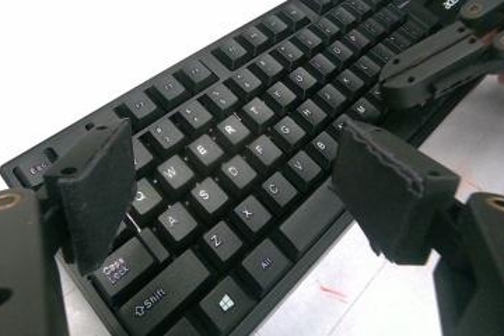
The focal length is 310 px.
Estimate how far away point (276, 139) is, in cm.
16.1
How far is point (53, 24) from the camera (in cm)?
20.4
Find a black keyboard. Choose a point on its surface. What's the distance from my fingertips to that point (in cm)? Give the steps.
Where the fingertips would meet: pixel (227, 154), depth ≈ 10.8 cm
Black keyboard: pixel (237, 217), depth ≈ 13.9 cm
Forward = object depth − fingertip depth = 13.9 − 10.8 = 3.1 cm
Right of the fingertips ≈ 0.6 cm
Down from the fingertips ≈ 2.7 cm
Straight-line distance = √(forward² + right² + down²) = √(3.1² + 0.6² + 2.7²) = 4.2 cm
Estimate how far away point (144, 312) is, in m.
0.12
